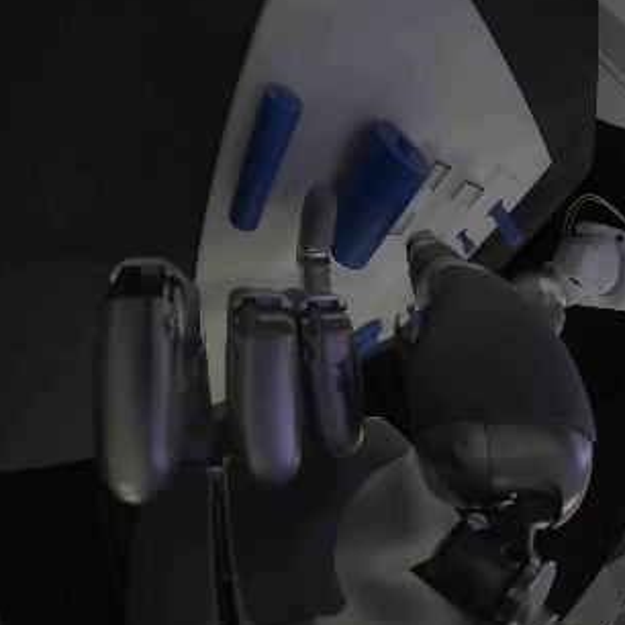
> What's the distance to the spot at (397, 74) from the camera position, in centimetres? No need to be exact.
Its depth is about 9 cm.
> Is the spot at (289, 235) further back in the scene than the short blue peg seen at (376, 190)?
yes
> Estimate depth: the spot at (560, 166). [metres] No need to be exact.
About 0.28 m.
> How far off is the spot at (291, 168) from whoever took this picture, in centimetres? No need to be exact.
Approximately 11 cm.
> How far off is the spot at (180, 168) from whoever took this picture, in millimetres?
I'd say 91 mm.
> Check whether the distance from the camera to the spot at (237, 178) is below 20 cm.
yes
